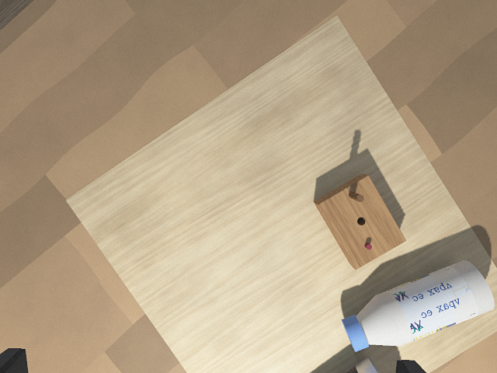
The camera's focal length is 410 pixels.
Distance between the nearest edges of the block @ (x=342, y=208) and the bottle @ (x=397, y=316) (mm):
32
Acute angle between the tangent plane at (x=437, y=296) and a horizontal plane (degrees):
34
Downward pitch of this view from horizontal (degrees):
85
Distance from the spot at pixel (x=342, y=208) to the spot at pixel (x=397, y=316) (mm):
104
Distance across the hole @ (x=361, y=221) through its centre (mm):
8
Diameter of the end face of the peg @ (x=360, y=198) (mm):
6
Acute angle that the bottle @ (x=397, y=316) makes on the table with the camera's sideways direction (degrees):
23
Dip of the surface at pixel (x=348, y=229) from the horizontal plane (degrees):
0
